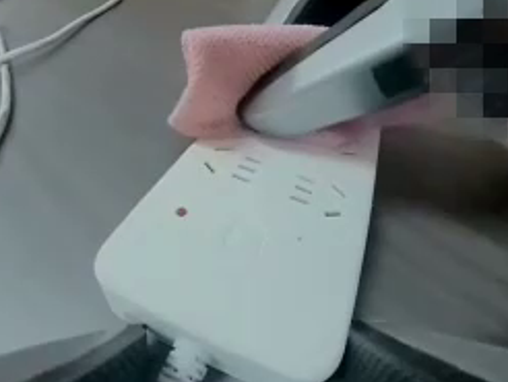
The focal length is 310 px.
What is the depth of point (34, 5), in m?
0.371
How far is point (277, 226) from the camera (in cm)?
11.2
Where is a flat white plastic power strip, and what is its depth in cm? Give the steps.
Position in the image: (248, 252)
Edges: (111, 232), (360, 273)
Span in the image = √((360 - 111)² + (273 - 232)²) = 252 px
Real span ≈ 8.6 cm
Distance = focal length × real span / span in the image = 310 × 8.6 / 252 = 10.6 cm
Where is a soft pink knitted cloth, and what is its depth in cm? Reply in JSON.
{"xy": [217, 75], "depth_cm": 11.8}
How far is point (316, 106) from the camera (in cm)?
12.0
